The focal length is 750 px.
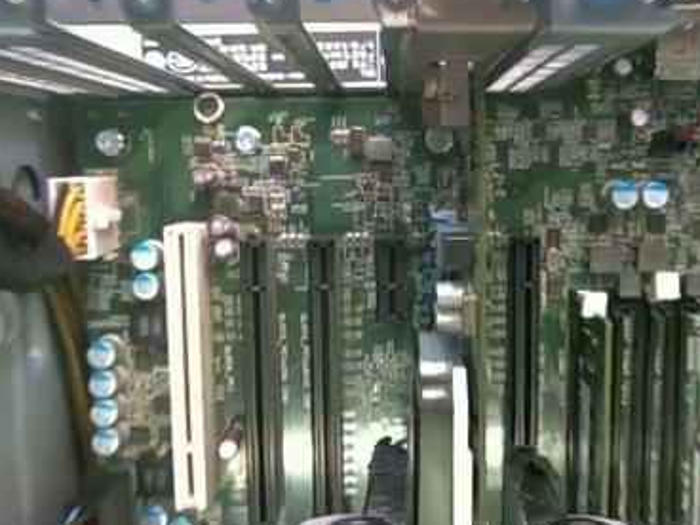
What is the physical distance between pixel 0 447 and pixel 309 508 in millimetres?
92

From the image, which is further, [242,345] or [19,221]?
[242,345]

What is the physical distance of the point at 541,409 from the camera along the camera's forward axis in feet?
0.77

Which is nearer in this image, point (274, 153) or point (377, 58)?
point (377, 58)

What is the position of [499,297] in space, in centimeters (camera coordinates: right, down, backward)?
(4.7, 1.1, -23.1)

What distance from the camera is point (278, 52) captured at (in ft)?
0.52

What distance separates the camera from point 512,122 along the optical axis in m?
0.23

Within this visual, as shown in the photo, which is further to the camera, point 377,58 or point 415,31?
point 377,58

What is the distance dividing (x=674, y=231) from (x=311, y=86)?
120 millimetres

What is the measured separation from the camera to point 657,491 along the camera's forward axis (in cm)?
23.6

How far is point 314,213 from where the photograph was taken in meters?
0.23

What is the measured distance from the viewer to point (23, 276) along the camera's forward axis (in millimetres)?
183

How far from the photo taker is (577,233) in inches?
8.98

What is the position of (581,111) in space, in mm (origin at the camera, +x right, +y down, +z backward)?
(71, -47, -224)

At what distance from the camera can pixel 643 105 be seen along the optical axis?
0.22m

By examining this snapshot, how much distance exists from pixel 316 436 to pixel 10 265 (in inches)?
4.16

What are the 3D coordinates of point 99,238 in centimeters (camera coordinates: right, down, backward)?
(-7.1, -0.7, -22.1)

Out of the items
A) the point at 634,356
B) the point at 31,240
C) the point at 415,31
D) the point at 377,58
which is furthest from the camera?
the point at 634,356

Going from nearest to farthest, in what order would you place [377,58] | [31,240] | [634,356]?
[377,58] < [31,240] < [634,356]

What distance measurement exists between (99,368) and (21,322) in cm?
3.0

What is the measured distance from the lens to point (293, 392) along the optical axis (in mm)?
239

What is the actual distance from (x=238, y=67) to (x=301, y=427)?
0.12 meters

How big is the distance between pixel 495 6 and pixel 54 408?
18.2 centimetres
